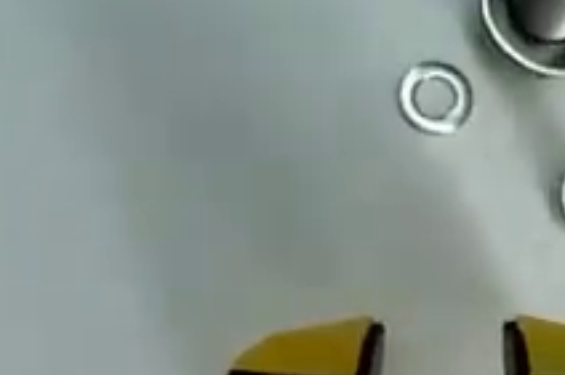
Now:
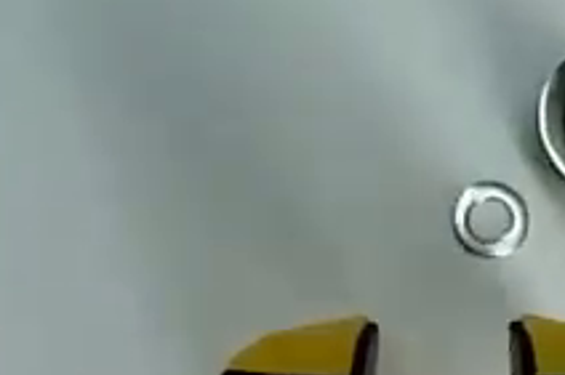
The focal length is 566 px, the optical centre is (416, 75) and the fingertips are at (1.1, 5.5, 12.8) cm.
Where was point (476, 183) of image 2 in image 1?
[421, 64]
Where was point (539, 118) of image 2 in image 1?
[482, 1]
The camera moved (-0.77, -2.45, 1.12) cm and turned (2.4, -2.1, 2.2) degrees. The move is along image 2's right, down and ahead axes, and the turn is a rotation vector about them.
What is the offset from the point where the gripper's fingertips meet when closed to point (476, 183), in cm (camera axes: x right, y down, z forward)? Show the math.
Same point in image 1: (421, 64)
Lens distortion: small
With the camera's turn undone = (421, 64) rotated by (-2.4, 2.1, -2.2) degrees = (442, 87)
Disparity in y = 87 - 183 = -96 px
Pixels from centre = 87 - 75 = 12 px
Depth = (focal length * move down - pixels from centre * move ahead) / disparity = (566 * (-2.45) - 12 * 1.12) / (-96) = (-1386.7 - 13.44) / (-96) = -1400.14 / (-96) = 14.6 cm
Right of the camera = (x - centre x) * depth / focal length = (476 - 416) * 14.6 / 566 = 1.5 cm
Down from the camera = (y - centre y) * depth / focal length = (183 - 75) * 14.6 / 566 = 2.8 cm
Offset = (right, down, depth) - fingertips = (1.5, 2.8, 14.6) - (1.1, 5.5, 12.8) = (0.4, -2.7, 1.8) cm
If I closed now, would that point be between the fingertips? no
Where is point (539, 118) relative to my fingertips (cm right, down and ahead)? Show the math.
Same point in image 1: (482, 1)
Lens distortion: small
With the camera's turn undone = (482, 1) rotated by (-2.4, 2.1, -2.2) degrees = (500, 22)
Disparity in y = 22 - 118 = -96 px
Pixels from centre = 22 - 75 = -53 px
Depth = (focal length * move down - pixels from centre * move ahead) / disparity = (566 * (-2.45) - (-53) * 1.12) / (-96) = (-1386.7 - (-59.36)) / (-96) = -1327.34 / (-96) = 13.8 cm
Right of the camera = (x - centre x) * depth / focal length = (539 - 416) * 13.8 / 566 = 3.0 cm
Down from the camera = (y - centre y) * depth / focal length = (118 - 75) * 13.8 / 566 = 1.0 cm
Offset = (right, down, depth) - fingertips = (3.0, 1.0, 13.8) - (1.1, 5.5, 12.8) = (1.9, -4.5, 1.0) cm
If I closed now, would that point be between the fingertips? no
